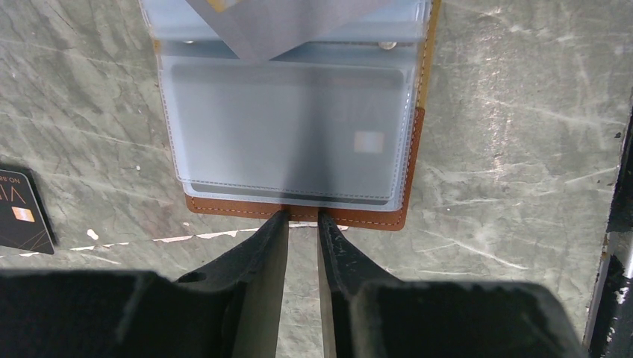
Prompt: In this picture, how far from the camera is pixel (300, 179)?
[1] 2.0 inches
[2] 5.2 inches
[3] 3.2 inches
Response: 2

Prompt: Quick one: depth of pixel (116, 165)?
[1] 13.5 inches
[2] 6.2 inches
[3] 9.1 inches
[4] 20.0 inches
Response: 2

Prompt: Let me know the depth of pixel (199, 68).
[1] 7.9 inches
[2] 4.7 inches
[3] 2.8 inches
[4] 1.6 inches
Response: 2

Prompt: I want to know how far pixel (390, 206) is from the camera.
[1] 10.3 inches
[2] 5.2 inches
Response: 2

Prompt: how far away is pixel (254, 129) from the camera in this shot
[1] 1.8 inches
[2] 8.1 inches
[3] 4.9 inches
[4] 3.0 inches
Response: 3

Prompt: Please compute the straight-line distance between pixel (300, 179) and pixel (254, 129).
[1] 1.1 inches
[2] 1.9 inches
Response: 1

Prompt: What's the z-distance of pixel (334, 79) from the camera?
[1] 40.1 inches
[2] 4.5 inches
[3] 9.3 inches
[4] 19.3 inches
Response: 2

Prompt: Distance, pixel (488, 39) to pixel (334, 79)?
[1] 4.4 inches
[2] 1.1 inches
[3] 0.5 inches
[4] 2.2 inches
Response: 4

